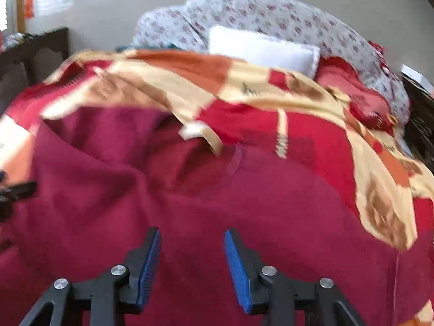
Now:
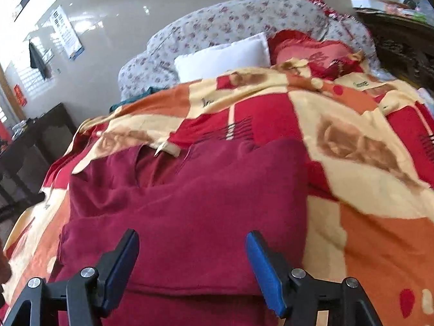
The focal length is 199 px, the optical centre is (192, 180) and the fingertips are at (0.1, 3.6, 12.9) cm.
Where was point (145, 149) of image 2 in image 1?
[167, 120]
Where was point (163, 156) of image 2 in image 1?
[199, 146]
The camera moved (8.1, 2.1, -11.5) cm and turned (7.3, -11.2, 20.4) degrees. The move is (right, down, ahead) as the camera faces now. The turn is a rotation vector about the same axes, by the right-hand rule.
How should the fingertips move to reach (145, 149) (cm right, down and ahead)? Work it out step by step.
Same point in image 1: (167, 120)
Lens distortion: small
With the camera's turn undone = (167, 120) rotated by (-7.3, 11.2, -20.4) degrees = (191, 152)
Shift in x = 191 − 145 = 46 px
Pixels from centre = 191 − 192 = -1 px
Depth = (focal length × move right − pixels from centre × move ahead) / shift = (199 × 8.1 − (-1) × (-11.5)) / 46 = (1611.9 − 11.5) / 46 = 1600.4 / 46 = 34.8 cm
Right of the camera ≈ -8.4 cm
Down from the camera ≈ -5.6 cm
Offset = (right, down, depth) − fingertips = (-8.4, -5.6, 34.8) − (0.1, 3.6, 12.9) = (-8.5, -9.2, 21.9) cm
Between the fingers? no
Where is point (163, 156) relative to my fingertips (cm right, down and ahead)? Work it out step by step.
Same point in image 1: (199, 146)
Lens distortion: small
With the camera's turn undone = (199, 146) rotated by (-7.3, 11.2, -20.4) degrees = (230, 164)
Shift in x = 230 − 163 = 67 px
Pixels from centre = 230 − 192 = 38 px
Depth = (focal length × move right − pixels from centre × move ahead) / shift = (199 × 8.1 − 38 × (-11.5)) / 67 = (1611.9 − (-437)) / 67 = 2048.9 / 67 = 30.6 cm
Right of the camera = (x − centre x) × depth / focal length = (163 − 192) × 30.6 / 199 = -4.5 cm
Down from the camera = (y − centre y) × depth / focal length = (156 − 180) × 30.6 / 199 = -3.7 cm
Offset = (right, down, depth) − fingertips = (-4.5, -3.7, 30.6) − (0.1, 3.6, 12.9) = (-4.6, -7.3, 17.7) cm
Between the fingers? no
